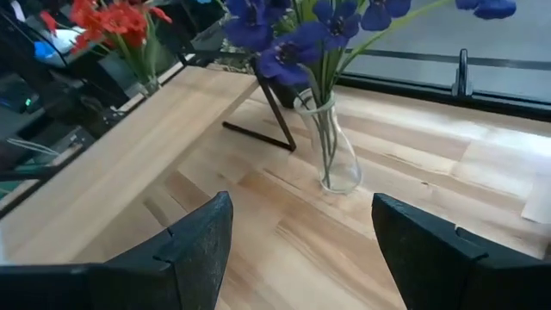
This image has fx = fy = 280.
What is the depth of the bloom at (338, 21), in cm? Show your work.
Actual size ≈ 2.7 cm
Endpoints: (325, 25), (359, 16)
Size in the image = √((359 - 325)² + (25 - 16)²) = 35 px
Depth = focal length · actual size / size in the image = 280 · 2.7 / 35 = 21.6 cm
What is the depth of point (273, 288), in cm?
32.8
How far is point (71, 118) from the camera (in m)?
0.664
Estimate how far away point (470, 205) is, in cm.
31.0
